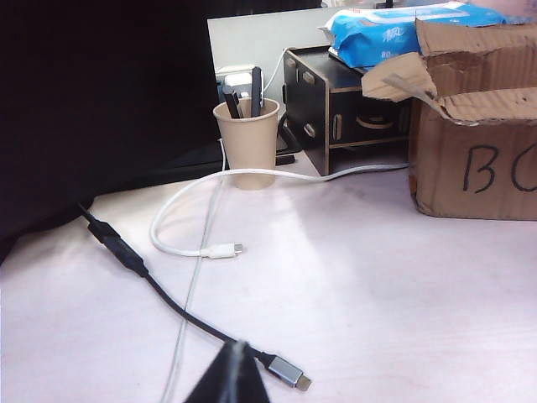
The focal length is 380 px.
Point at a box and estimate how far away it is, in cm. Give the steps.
Position in the image: (472, 80)
Endpoints: (449, 25), (449, 217)
Size in the image = 217 - 25 = 192 px
Physical size ~ 20.5 cm
Distance from the camera = focal length * physical size / size in the image = 380 * 20.5 / 192 = 40.6 cm
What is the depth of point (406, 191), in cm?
42.5
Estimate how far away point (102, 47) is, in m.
0.353
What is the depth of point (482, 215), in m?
0.371
